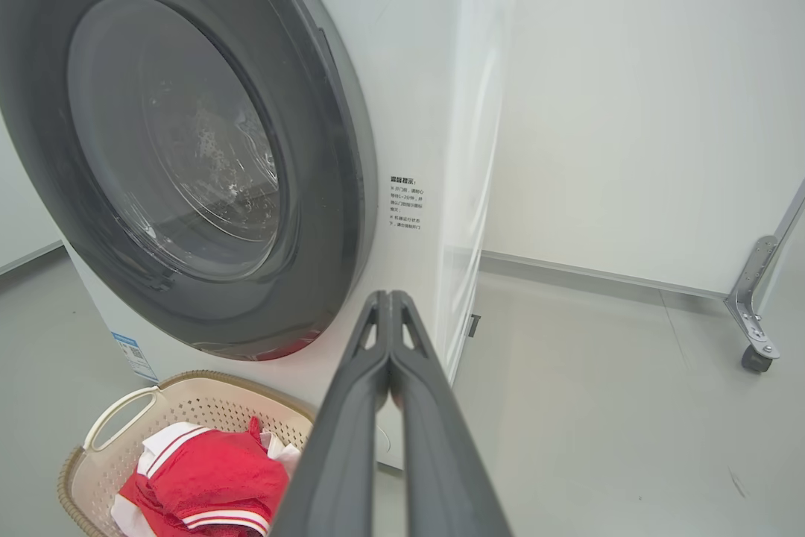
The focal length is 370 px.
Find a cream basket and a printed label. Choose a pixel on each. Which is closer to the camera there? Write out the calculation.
Cream basket: pixel (214, 400), depth ≈ 56.1 cm
Printed label: pixel (406, 203), depth ≈ 32.6 cm
Comparison: 32.6 < 56.1
Closer: printed label
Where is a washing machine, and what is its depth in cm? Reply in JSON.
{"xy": [253, 136], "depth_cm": 37.6}
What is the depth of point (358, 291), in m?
0.39
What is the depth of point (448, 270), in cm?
38.3
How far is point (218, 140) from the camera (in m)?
0.41
